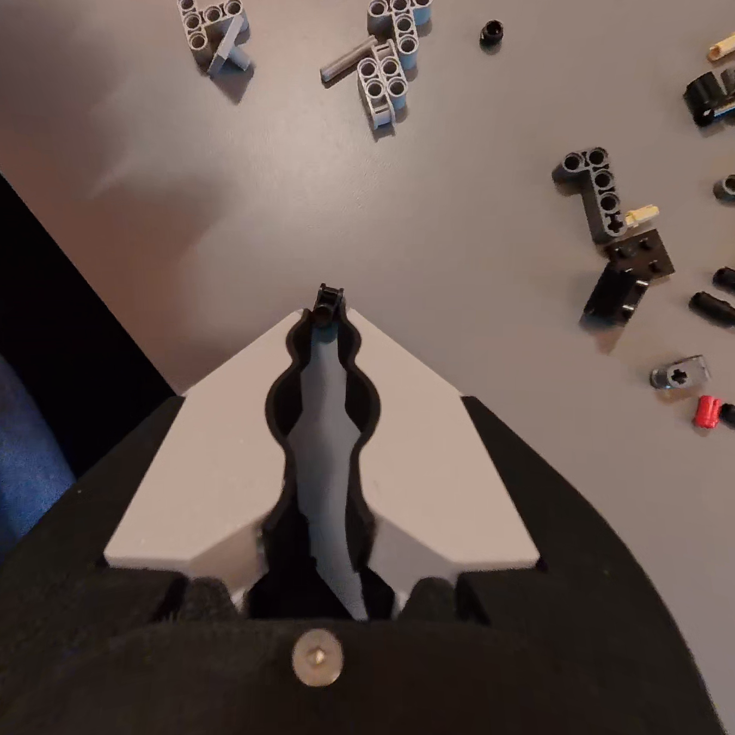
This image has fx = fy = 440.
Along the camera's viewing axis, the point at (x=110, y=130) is 0.156 meters out.
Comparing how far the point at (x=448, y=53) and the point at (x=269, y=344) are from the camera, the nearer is the point at (x=269, y=344).
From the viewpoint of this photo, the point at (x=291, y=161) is 0.158 meters away.
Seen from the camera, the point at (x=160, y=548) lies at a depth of 0.062 meters.
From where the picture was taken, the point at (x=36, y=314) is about 0.216 meters away.
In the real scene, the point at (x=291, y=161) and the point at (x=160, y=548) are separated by 0.140 meters, point to point.
